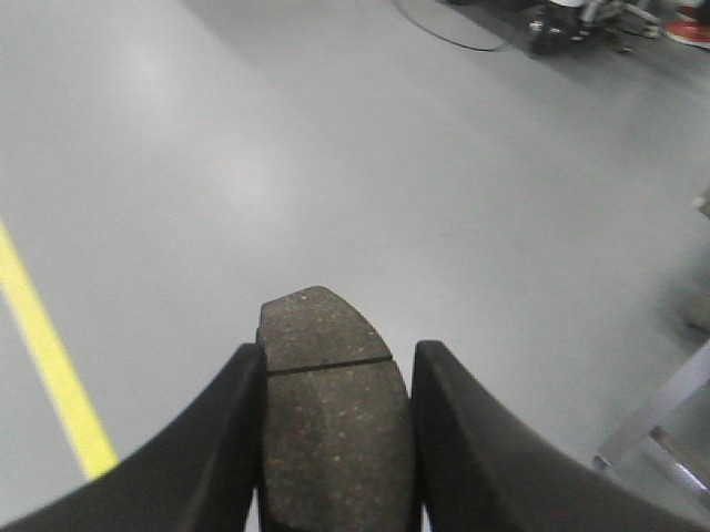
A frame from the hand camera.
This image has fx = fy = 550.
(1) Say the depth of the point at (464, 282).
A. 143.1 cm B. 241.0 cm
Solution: A. 143.1 cm
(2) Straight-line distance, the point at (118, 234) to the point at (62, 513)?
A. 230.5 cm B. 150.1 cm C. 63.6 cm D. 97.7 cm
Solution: B. 150.1 cm
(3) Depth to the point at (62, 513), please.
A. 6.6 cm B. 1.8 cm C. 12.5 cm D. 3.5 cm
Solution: A. 6.6 cm
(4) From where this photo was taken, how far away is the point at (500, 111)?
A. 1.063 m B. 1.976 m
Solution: B. 1.976 m
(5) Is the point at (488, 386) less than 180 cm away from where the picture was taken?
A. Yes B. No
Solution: A. Yes
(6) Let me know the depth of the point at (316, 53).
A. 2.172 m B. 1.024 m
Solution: A. 2.172 m
